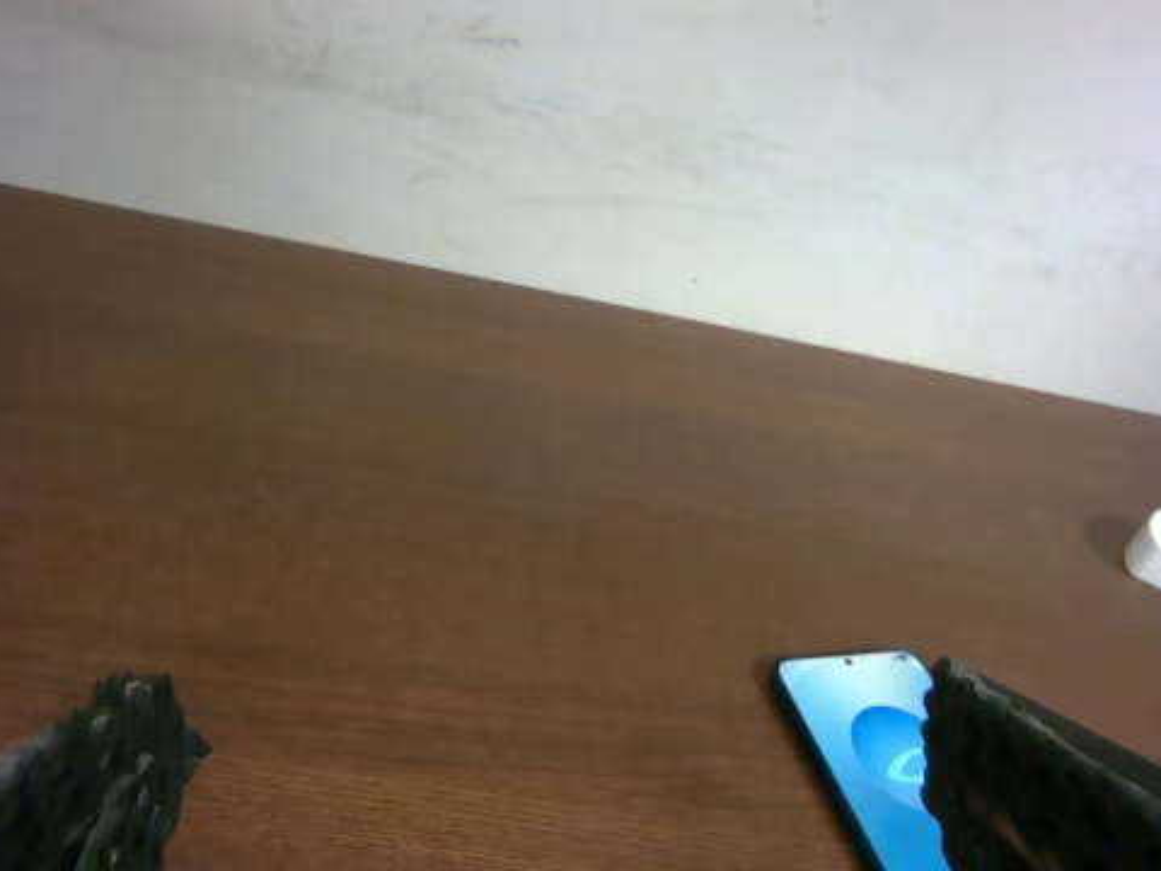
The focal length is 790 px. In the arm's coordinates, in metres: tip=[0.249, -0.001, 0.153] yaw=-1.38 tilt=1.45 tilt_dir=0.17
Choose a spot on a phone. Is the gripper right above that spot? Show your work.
Phone: pixel (847, 693)
Spot straight below the gripper: below the image
Error right in the image ≈ 0.156 m
Error up in the image ≈ 0.153 m
Image right, in the arm's axes = (cos(yaw), sin(yaw)) = (cos(-1.38), sin(-1.38)) = (0.190, -0.982)
Image up, in the arm's axes = (-sin(yaw), cos(yaw)) = (0.982, 0.190)
Move = error right · image right + error up · image up = 0.156 · (0.190, -0.982) + 0.153 · (0.982, 0.190) = (0.180, -0.124) m
Goal = tip + move = (0.249, -0.001) + (0.180, -0.124) = (0.429, -0.125) m
Distance to move = √(0.180² + (-0.124)²) = 0.219 m
Lined up (within 0.02 m)? 0.219 ≥ 0.02, so no
